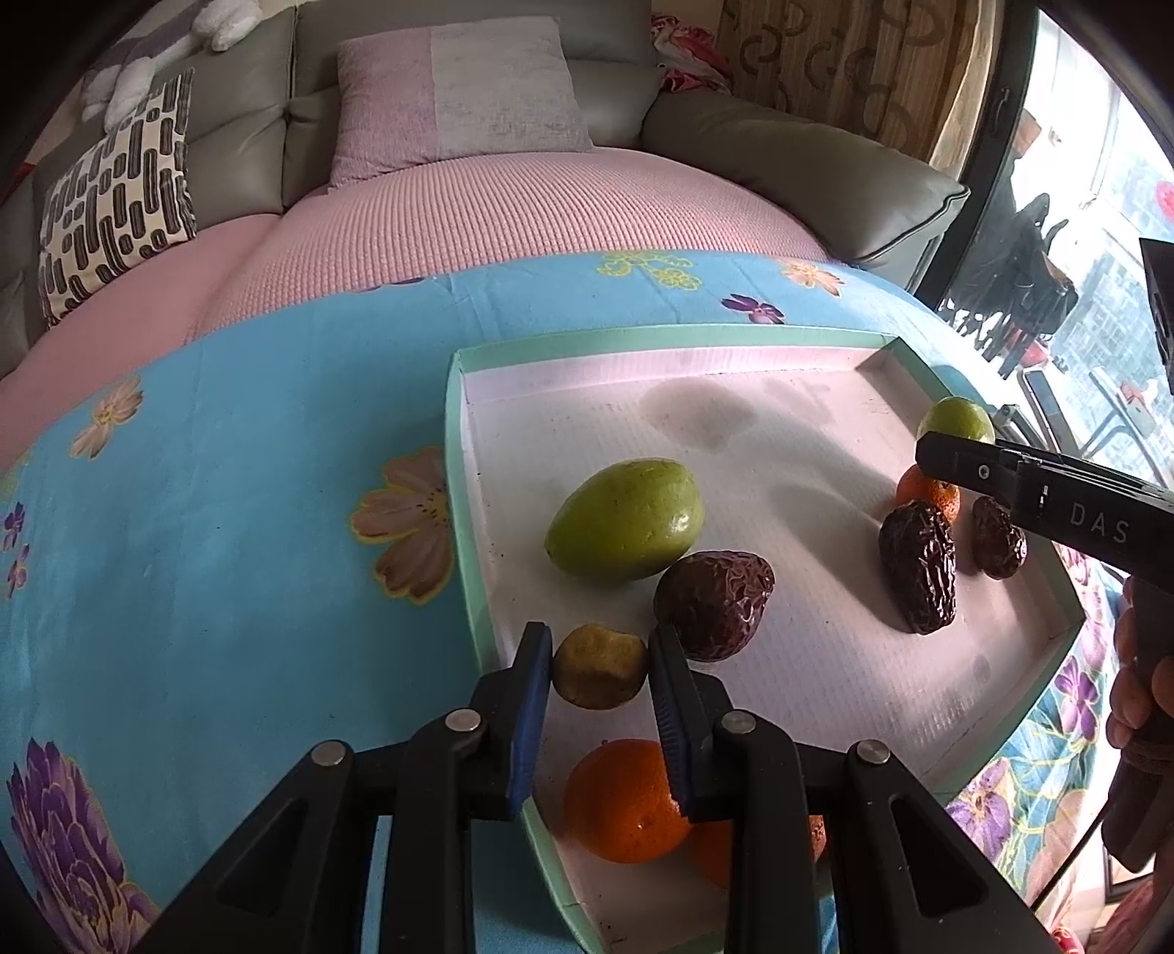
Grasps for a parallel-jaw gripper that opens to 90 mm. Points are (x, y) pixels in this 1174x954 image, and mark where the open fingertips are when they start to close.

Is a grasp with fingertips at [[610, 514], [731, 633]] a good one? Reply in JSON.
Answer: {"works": false, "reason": "too_narrow"}

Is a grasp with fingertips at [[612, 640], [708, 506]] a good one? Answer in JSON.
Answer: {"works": true}

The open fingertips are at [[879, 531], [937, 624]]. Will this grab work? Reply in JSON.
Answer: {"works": false, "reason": "too_narrow"}

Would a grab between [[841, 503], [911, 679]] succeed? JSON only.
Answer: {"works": false, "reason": "slips"}

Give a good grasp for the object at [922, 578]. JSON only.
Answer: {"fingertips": [[872, 500], [942, 663]]}

